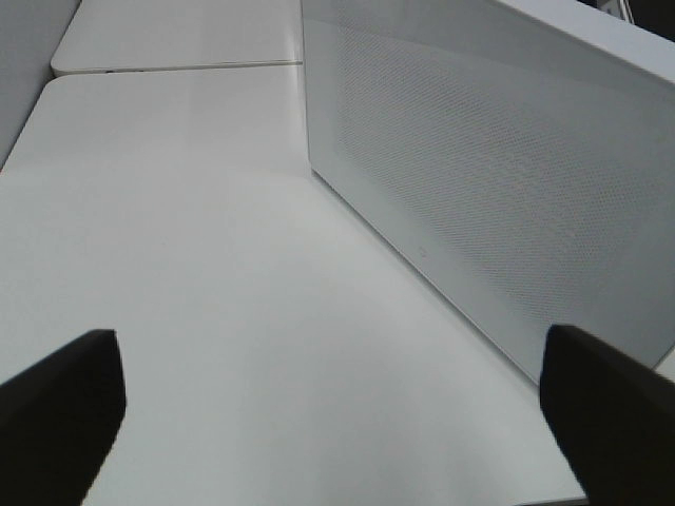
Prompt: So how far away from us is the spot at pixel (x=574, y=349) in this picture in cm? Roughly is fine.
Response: roughly 11 centimetres

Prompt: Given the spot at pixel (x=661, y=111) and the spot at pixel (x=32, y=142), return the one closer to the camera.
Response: the spot at pixel (x=661, y=111)

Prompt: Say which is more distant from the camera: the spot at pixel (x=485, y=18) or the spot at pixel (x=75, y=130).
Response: the spot at pixel (x=75, y=130)

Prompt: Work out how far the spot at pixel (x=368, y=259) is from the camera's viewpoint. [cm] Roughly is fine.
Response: roughly 46 centimetres

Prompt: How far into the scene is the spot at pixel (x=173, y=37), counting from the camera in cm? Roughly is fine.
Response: roughly 73 centimetres

